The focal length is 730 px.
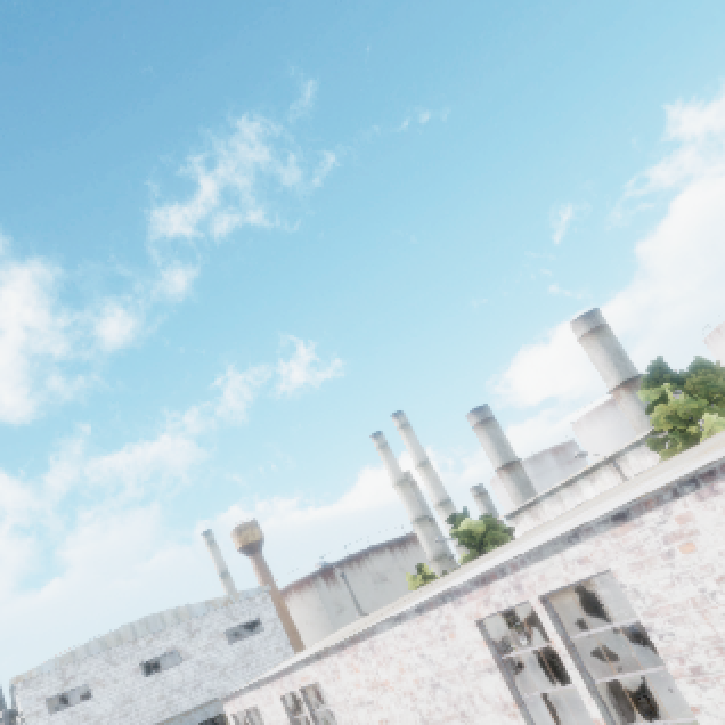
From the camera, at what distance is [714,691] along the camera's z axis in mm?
10460

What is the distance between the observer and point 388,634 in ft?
55.5

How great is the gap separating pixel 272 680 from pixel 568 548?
1520 cm

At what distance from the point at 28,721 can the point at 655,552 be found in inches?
1688

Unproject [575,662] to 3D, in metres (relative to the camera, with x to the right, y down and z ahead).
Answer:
(3.47, 5.10, 12.44)

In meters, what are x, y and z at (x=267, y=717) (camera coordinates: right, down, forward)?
(-3.41, 12.84, 24.57)

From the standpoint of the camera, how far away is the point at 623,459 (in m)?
53.3

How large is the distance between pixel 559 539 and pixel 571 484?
4698 cm

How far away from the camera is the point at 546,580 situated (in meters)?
12.6

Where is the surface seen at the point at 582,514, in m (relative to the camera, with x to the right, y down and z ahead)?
(4.01, 3.00, 14.52)

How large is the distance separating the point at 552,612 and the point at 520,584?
2.22 ft

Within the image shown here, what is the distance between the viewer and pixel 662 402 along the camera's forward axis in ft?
99.7

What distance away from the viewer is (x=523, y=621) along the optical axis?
31.6 meters

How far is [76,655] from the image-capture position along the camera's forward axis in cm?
4289

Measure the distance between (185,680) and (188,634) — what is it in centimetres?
308

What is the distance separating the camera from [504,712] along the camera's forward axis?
46.0 feet

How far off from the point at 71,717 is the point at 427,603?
36.7 m

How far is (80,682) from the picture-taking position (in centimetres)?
4239
